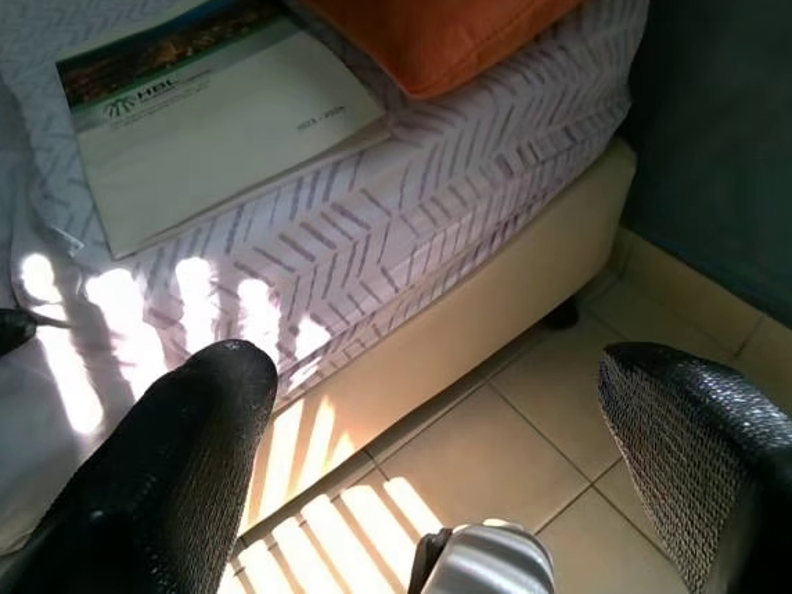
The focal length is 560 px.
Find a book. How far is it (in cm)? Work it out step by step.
Location: (202, 105)
Opposite edges: (82, 160), (328, 51)
Size in the image = √((328 − 82)² + (160 − 51)²) = 269 px
Physical size ≈ 20.3 cm
Depth = focal length × physical size ÷ size in the image = 560 × 20.3 ÷ 269 = 42.3 cm
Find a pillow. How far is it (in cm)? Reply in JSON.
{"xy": [434, 43], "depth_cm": 32.4}
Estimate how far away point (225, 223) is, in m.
0.372
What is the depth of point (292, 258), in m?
0.394
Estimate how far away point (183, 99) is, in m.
0.441
